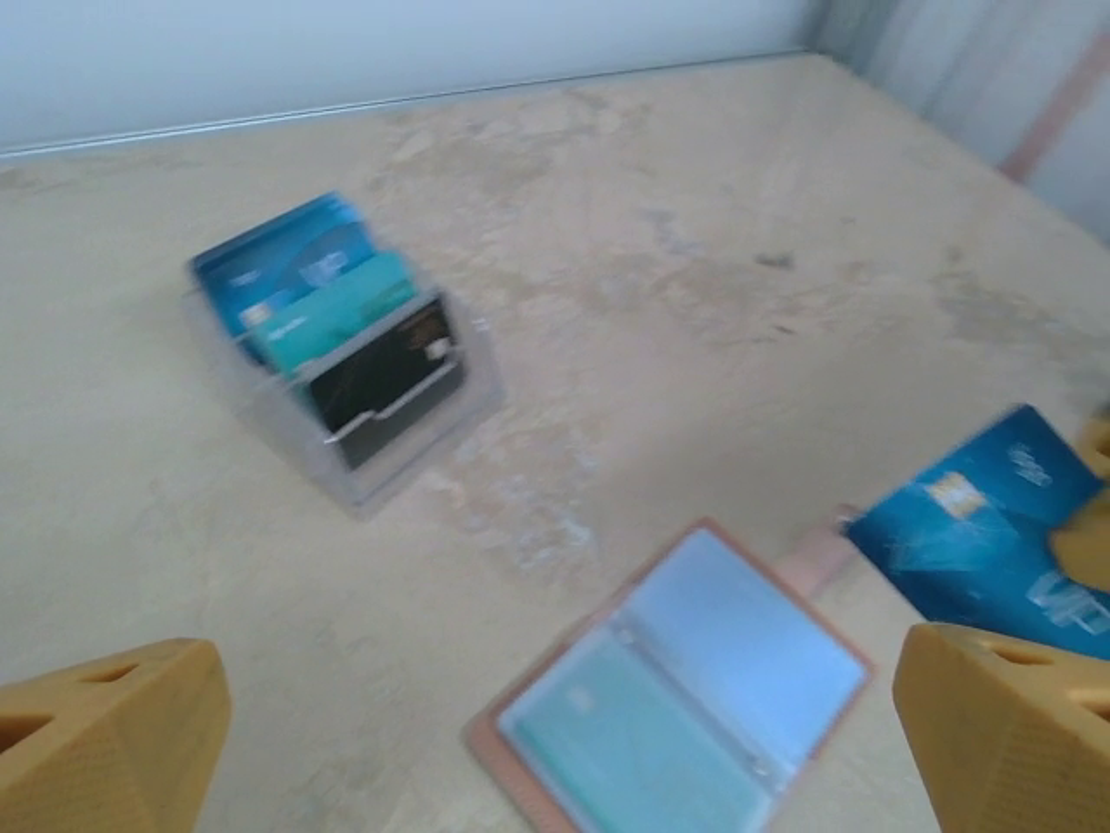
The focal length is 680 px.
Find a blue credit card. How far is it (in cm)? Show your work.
Pixel: (280, 261)
Endpoints: (264, 224), (304, 293)
Size in pixels = √((304 − 264)² + (293 − 224)²) = 80 px
Real size ≈ 3.7 cm
Distance from the camera = focal length × real size / size in pixels = 680 × 3.7 / 80 = 31.4 cm
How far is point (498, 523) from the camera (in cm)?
33.1
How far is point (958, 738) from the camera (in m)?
0.08
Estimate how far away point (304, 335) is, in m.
0.32
